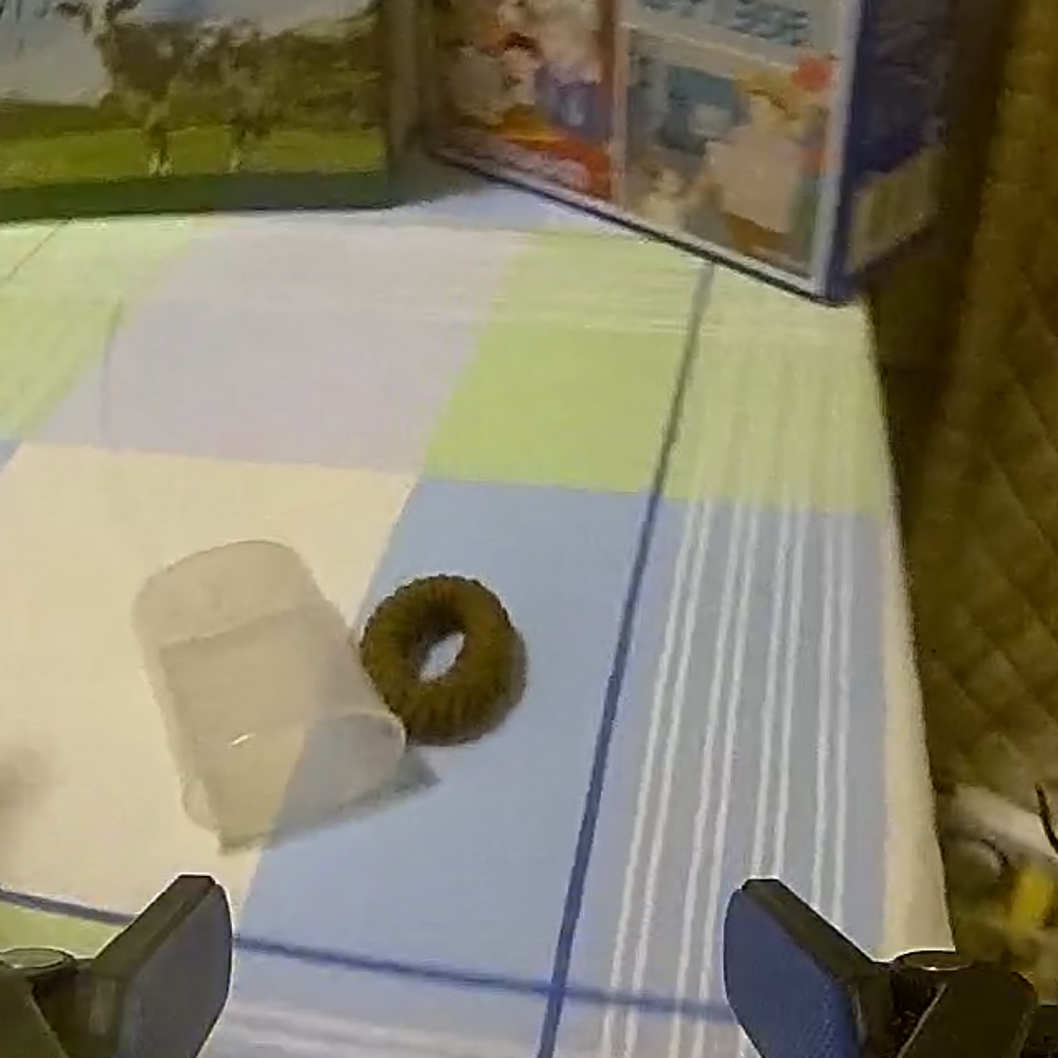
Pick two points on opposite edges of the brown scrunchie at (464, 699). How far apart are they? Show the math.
True size ≈ 4.6 cm
Edges: (407, 583), (482, 733)
Apparent size = √((482 - 407)² + (733 - 583)²) = 168 px
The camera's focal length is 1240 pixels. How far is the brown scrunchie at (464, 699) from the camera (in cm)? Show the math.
Depth = focal length · true size / apparent size = 1240 · 4.6 / 168 = 34.0 cm
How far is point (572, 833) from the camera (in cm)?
29.9
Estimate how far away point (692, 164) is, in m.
0.47
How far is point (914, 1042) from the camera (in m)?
0.08
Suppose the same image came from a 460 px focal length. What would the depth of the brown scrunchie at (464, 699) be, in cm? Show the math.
Depth = focal length · true size / apparent size = 460 · 4.6 / 168 = 12.6 cm
